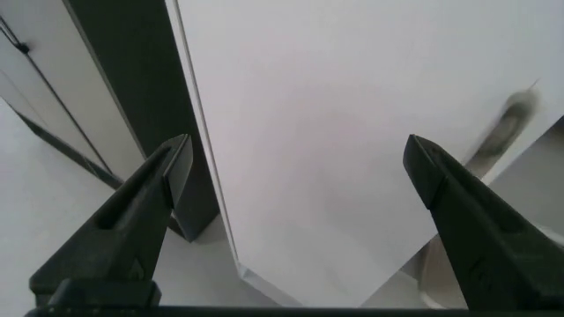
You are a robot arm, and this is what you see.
Operator: Estimate the distance from the camera to the spot at pixel (147, 147). (Unit: cm) Digits only.
Robot: 57.7
